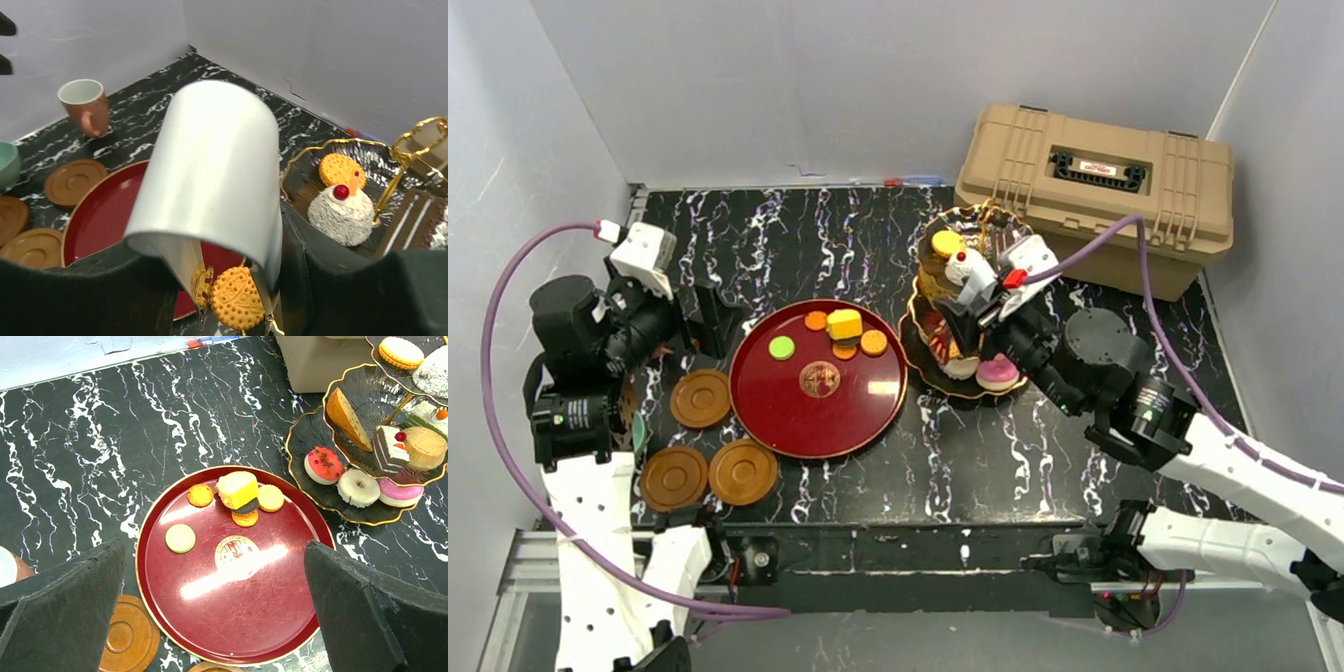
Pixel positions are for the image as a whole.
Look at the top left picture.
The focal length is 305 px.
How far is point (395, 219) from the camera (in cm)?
24.9
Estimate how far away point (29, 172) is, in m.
0.581
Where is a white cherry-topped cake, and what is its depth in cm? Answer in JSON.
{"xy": [341, 210], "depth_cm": 24.9}
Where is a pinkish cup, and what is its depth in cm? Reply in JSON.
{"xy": [86, 105], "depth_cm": 57.1}
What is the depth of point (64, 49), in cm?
66.2
